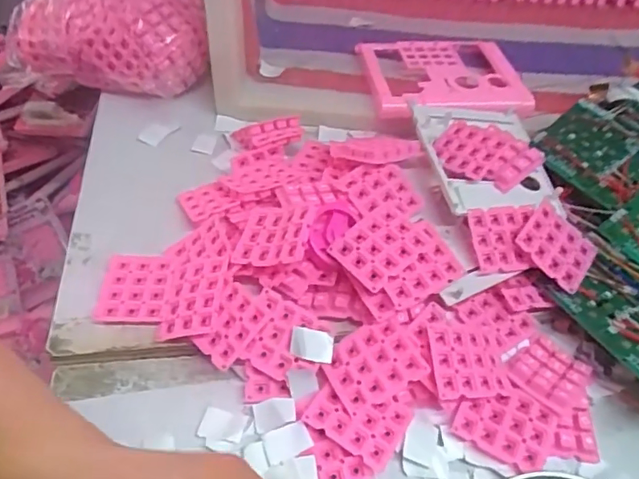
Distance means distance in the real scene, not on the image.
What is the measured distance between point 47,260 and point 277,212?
61.7 centimetres

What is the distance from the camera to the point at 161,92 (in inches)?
21.01

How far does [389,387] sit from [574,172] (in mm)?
265

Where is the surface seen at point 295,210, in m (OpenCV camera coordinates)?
(-0.018, -0.021, 0.384)

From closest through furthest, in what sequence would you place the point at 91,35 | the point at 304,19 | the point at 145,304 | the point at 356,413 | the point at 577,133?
the point at 356,413 → the point at 145,304 → the point at 577,133 → the point at 91,35 → the point at 304,19

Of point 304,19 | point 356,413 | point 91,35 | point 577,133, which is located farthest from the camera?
point 304,19

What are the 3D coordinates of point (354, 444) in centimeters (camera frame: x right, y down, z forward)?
(2.3, 13.0, 33.5)

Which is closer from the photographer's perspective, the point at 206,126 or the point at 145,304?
the point at 145,304

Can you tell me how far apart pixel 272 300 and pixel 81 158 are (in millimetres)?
658

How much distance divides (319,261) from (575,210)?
0.23 meters

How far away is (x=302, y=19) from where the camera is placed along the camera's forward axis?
676 millimetres

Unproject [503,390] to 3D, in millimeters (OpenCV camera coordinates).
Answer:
(125, 103, 358)

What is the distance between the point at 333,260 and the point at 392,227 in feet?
0.16

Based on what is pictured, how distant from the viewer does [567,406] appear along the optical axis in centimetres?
35.2

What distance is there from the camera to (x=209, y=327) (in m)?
0.36

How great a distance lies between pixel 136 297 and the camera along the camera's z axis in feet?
1.26

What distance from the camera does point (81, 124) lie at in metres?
0.88

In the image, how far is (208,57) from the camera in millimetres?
563

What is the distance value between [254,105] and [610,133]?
33.4 cm

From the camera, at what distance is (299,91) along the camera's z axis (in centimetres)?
54.5

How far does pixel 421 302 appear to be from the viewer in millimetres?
372

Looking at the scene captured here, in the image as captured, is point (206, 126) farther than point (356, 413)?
Yes

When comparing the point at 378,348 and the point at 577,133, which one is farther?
the point at 577,133
